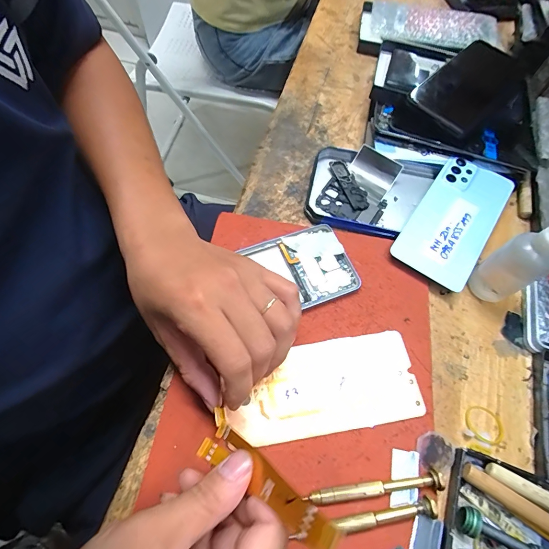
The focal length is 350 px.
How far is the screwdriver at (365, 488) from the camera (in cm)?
24.2
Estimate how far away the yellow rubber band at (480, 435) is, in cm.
27.0
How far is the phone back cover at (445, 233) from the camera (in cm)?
34.3
